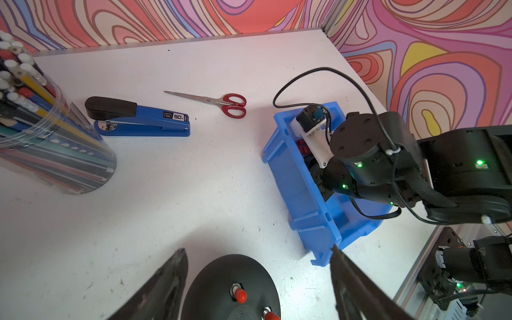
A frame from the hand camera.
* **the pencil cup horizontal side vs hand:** Left
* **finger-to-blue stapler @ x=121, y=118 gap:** 31.5 cm
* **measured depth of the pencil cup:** 18.8 cm
